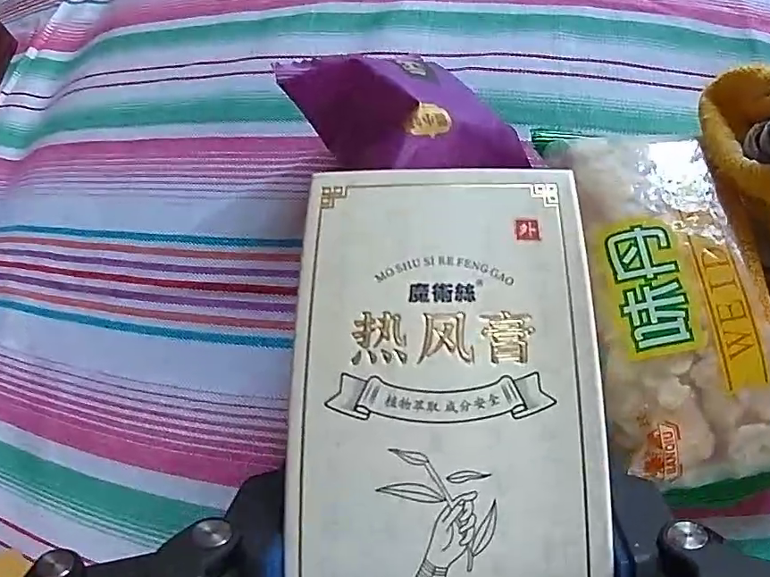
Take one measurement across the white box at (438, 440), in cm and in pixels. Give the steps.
True size ≈ 5.0 cm
Opposite edges: (288, 440), (606, 440)
Size in the image = 606 - 288 = 318 px
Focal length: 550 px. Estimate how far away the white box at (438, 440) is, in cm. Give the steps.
Distance from the camera = focal length × true size / size in the image = 550 × 5.0 / 318 = 8.6 cm
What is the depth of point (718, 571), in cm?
6.6
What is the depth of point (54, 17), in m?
0.226
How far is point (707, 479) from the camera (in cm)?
10.4
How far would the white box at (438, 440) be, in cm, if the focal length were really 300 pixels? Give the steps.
Distance from the camera = focal length × true size / size in the image = 300 × 5.0 / 318 = 4.7 cm
